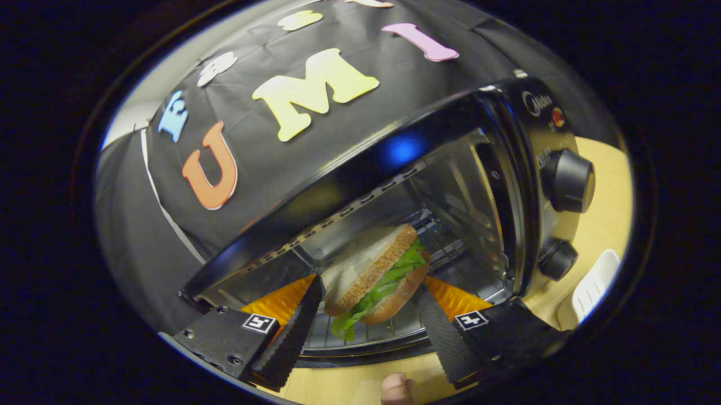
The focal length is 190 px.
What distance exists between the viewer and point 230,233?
20.27 inches

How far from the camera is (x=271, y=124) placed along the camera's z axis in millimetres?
453

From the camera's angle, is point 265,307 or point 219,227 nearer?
point 265,307

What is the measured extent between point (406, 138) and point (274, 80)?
25.79 inches

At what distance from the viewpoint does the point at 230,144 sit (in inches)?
17.53

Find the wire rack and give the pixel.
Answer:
[366, 332]

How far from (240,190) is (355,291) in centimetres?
55.8

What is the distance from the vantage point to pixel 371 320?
9.5 centimetres

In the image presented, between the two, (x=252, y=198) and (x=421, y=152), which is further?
(x=252, y=198)

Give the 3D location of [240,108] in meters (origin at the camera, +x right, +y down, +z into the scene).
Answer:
(-0.414, -0.381, 0.425)

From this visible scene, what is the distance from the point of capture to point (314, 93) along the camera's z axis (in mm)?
439

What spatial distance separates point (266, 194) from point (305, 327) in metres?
0.501

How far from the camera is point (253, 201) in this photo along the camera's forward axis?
19.55 inches

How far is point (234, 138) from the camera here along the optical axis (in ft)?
1.434

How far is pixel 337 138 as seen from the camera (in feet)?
1.576

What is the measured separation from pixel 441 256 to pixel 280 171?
0.468 m

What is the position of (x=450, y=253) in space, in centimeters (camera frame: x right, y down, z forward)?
(11.6, 7.0, 20.8)
